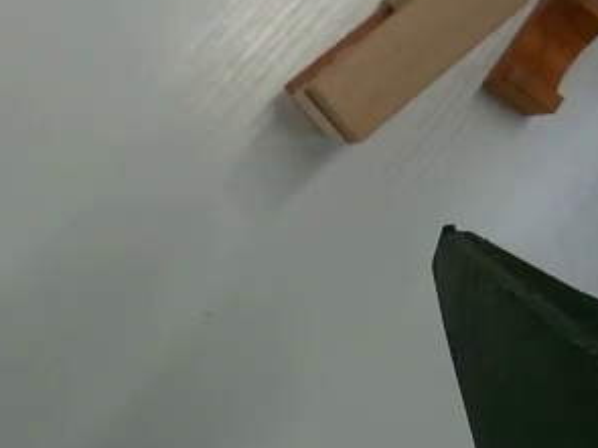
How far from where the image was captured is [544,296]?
109 millimetres

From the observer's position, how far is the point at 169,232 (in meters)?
0.39

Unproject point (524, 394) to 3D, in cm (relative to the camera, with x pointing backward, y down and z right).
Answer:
(-10.9, 2.2, 2.9)

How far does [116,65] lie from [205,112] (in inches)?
1.94

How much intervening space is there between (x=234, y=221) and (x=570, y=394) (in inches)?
12.00

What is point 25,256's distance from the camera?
0.38 metres

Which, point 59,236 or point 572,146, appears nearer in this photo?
point 59,236

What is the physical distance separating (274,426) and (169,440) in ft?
0.17

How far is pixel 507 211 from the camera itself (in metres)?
0.41

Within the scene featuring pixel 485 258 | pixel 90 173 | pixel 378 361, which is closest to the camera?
pixel 485 258

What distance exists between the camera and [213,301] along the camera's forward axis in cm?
39.5

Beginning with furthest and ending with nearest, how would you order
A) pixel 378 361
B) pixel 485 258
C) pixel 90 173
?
pixel 378 361 → pixel 90 173 → pixel 485 258

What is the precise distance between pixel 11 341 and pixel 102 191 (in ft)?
0.28

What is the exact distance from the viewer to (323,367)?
40.6 cm

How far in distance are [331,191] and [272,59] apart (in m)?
0.07

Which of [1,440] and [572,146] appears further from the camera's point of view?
[572,146]

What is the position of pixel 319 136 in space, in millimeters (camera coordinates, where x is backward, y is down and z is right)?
(-394, -44, 10)

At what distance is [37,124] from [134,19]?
0.07 m

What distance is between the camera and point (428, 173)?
1.325 ft

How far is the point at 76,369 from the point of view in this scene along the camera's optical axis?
389 mm

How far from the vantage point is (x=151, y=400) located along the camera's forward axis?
39.5 centimetres

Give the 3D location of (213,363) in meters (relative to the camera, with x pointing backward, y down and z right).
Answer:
(-0.398, 0.068, -0.043)
